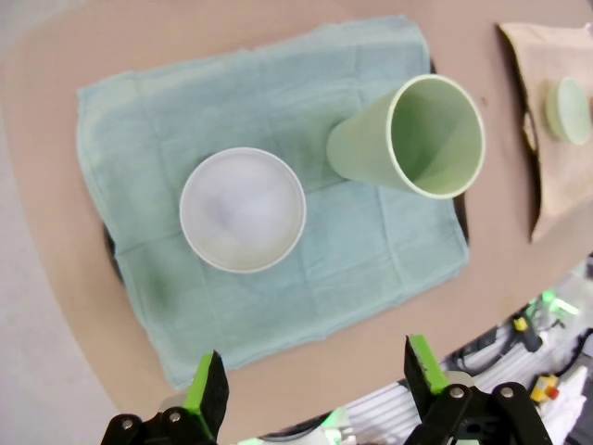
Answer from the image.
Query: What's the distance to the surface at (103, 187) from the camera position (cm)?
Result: about 29.7 centimetres
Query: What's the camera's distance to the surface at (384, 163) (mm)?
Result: about 218 millimetres
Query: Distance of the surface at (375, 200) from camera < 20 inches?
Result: yes
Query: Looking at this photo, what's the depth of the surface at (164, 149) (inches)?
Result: about 12.2 inches
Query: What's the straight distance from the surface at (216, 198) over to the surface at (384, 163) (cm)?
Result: about 17.2 centimetres
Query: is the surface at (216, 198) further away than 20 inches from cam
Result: no
